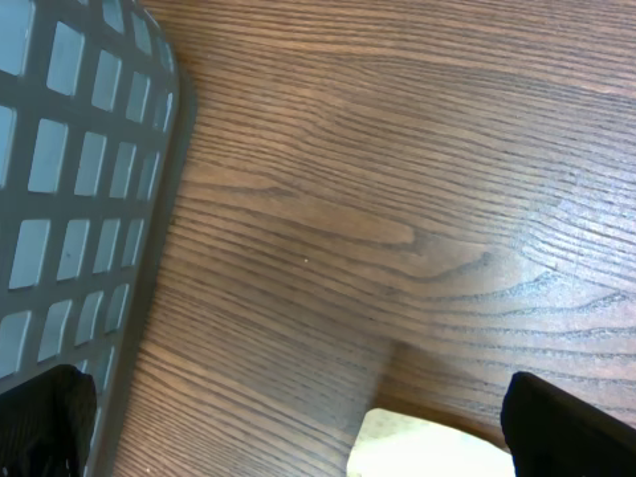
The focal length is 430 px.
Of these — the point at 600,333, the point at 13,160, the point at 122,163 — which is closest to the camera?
the point at 13,160

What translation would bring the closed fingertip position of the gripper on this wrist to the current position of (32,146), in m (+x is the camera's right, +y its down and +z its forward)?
(-0.090, -0.065, 0.044)

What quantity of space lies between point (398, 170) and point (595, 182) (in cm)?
9.5

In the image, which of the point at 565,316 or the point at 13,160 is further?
the point at 565,316

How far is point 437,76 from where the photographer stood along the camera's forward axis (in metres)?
0.233

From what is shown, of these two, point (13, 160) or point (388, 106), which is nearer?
point (13, 160)

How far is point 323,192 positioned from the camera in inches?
9.76

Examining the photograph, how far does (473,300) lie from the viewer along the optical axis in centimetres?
22.9

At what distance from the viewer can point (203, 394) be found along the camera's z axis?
268mm

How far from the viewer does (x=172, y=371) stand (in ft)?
0.897

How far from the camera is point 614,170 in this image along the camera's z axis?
0.213m

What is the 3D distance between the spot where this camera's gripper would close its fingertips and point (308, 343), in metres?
0.159

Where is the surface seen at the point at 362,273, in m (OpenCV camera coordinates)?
(0.024, 0.020, 0.243)

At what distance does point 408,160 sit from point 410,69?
0.050 meters

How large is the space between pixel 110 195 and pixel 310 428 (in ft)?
0.559

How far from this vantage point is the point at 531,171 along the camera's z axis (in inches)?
8.74

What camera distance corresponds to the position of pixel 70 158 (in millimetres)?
157

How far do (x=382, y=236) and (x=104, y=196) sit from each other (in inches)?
5.59

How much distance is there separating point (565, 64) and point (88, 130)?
223mm

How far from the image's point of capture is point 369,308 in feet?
0.795

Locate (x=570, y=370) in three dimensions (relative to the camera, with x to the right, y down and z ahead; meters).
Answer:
(0.125, 0.065, 0.219)

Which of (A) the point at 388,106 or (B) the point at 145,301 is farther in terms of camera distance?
(B) the point at 145,301

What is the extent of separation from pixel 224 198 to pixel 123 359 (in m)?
0.115

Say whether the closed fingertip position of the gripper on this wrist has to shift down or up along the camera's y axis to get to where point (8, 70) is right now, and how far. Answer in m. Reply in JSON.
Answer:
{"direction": "up", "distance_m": 0.085}

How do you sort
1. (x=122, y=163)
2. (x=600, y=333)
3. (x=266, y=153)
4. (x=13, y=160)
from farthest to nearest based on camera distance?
(x=266, y=153)
(x=600, y=333)
(x=122, y=163)
(x=13, y=160)

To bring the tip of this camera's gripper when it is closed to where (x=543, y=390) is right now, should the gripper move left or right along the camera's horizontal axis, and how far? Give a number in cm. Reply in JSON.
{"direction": "right", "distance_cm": 5.0}

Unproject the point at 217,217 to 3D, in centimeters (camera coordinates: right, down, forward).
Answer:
(-6.2, -1.3, 26.4)
